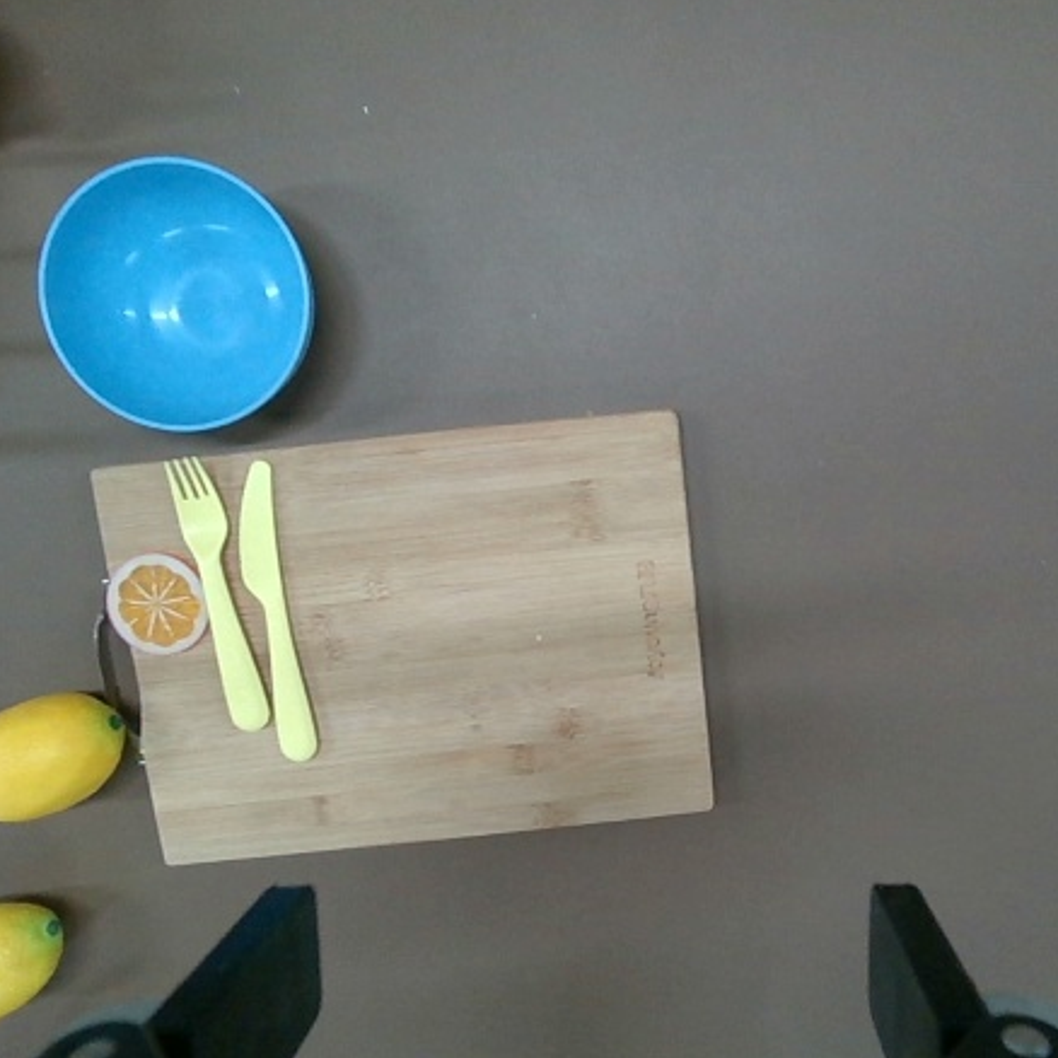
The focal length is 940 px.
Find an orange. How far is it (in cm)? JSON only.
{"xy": [155, 607], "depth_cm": 52.8}
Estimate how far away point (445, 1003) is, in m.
0.585
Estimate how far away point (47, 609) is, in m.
0.542
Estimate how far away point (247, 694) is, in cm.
53.4
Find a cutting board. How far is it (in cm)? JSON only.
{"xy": [493, 588], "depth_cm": 53.5}
